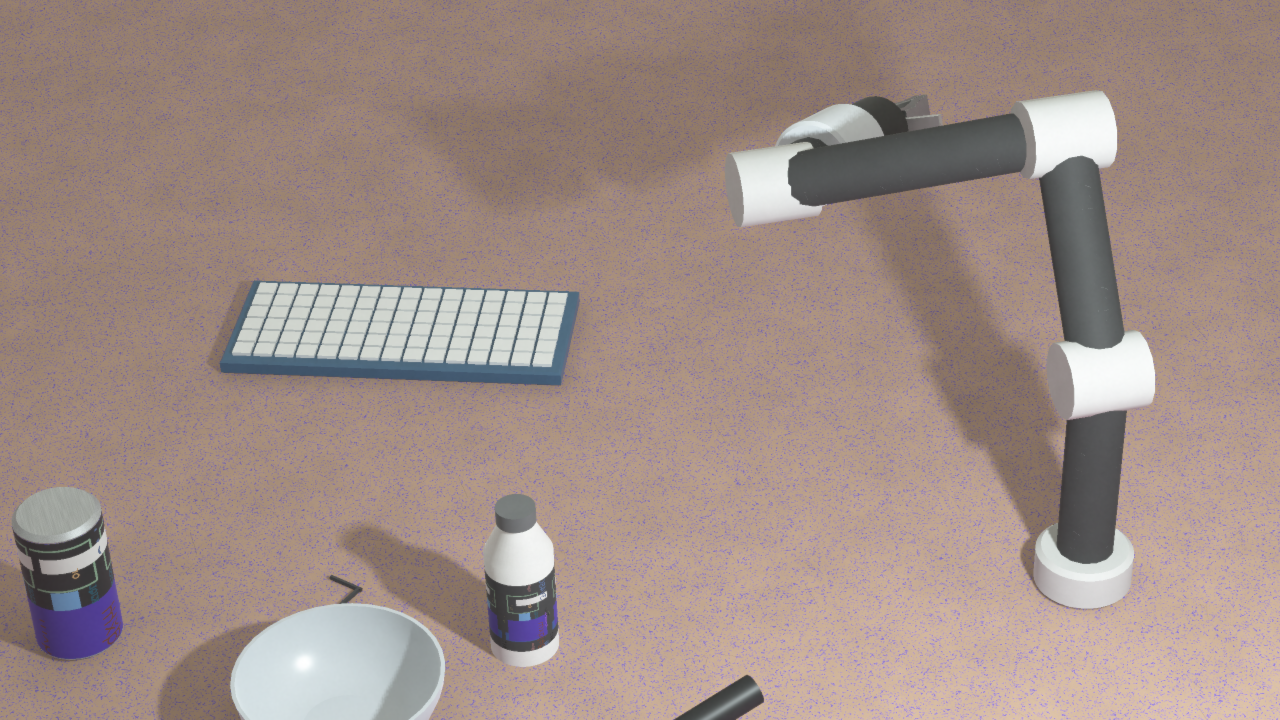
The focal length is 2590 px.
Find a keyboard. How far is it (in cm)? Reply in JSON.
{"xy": [403, 332], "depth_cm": 229.0}
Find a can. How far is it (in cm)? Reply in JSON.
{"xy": [67, 573], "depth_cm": 191.9}
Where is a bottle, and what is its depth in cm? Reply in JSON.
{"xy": [520, 585], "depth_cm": 190.6}
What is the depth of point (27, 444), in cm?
219.9
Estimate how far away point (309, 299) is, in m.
2.337
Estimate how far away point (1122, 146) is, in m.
2.548
